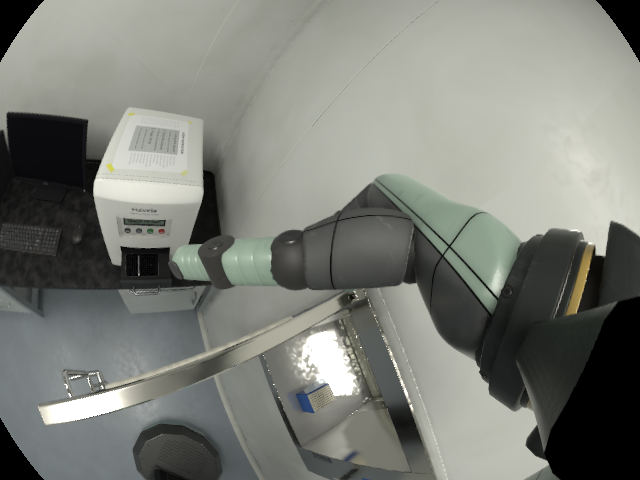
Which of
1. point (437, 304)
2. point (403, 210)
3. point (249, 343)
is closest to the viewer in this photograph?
point (437, 304)

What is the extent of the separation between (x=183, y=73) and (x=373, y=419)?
1.690 metres

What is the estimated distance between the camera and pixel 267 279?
0.324ft

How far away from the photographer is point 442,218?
0.075 m

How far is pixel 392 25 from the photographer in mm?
357

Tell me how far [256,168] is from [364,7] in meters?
0.726

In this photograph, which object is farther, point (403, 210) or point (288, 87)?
point (288, 87)

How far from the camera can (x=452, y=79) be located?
0.285 metres

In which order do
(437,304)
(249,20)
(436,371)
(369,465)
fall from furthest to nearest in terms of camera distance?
(249,20) > (369,465) > (436,371) > (437,304)

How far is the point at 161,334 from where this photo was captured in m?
1.205

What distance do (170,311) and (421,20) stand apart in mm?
2025

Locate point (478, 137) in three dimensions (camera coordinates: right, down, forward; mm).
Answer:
(261, -169, 270)

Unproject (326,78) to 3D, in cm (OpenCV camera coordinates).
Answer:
(1.9, -48.0, 53.3)

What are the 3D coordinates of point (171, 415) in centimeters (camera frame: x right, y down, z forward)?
(-101.3, 119.7, 91.6)

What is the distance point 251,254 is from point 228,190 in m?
1.074

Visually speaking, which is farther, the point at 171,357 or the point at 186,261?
the point at 171,357

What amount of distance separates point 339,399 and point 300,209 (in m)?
0.835

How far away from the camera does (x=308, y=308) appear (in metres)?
0.553

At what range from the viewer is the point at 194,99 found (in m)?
0.799

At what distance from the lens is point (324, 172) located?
535 mm

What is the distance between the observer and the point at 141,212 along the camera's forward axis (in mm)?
489

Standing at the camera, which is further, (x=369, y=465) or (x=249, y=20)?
(x=249, y=20)

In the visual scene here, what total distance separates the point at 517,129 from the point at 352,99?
382 mm
